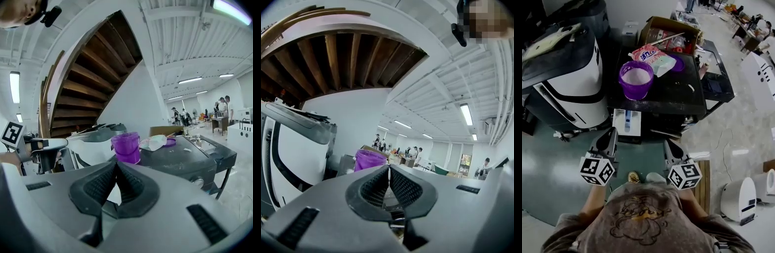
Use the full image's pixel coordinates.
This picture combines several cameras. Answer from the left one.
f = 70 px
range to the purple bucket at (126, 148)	1.2 feet
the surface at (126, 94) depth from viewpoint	5.6 feet
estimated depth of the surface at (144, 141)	2.0 feet
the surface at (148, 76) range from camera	4.9 feet
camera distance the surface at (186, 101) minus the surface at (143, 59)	9.1 feet
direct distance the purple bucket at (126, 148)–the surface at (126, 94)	5.2 feet
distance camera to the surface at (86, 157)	2.0 feet
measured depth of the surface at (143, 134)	5.6 feet
